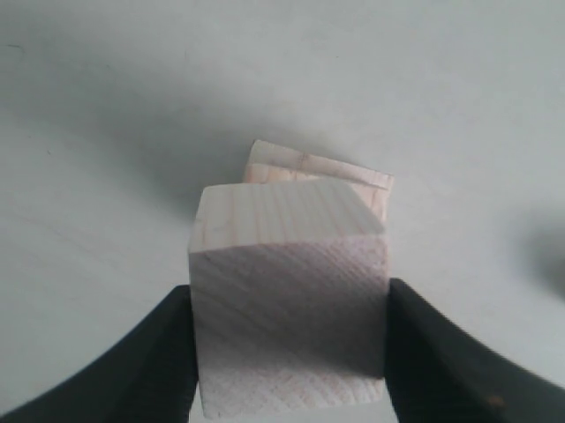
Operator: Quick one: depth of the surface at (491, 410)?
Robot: 65 mm from the camera.
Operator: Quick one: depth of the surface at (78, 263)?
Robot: 339 mm from the camera.
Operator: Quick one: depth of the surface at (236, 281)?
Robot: 104 mm from the camera.
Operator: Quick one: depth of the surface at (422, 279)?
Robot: 313 mm from the camera.
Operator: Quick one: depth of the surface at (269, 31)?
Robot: 312 mm from the camera.
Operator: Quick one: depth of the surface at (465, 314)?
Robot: 311 mm from the camera.
